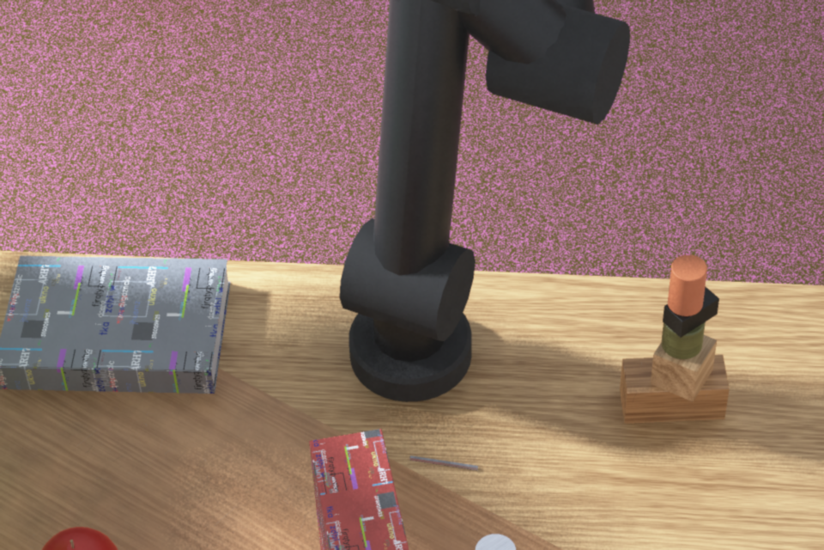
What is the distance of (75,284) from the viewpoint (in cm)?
197.2

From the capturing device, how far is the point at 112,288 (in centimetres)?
196.8

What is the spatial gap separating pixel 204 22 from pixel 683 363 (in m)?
1.820

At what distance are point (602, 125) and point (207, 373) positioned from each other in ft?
4.866

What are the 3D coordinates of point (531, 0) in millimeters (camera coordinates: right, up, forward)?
(102, 233, 1661)

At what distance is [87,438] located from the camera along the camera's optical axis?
1.886 metres

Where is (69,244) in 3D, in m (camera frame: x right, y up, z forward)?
(-0.542, 0.048, 3.094)

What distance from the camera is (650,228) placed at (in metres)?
3.087

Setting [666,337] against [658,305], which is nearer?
[666,337]

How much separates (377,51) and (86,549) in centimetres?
179.1

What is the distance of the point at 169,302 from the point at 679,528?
0.552 meters

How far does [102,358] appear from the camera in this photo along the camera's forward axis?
190.7 cm

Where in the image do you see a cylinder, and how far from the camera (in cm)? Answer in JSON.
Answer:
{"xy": [687, 284], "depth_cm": 174.0}

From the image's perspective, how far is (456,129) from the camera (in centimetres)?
173.8

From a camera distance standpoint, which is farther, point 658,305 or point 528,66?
point 658,305

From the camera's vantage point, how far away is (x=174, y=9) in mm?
3468

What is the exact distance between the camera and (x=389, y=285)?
5.964 feet

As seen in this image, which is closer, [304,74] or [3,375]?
[3,375]
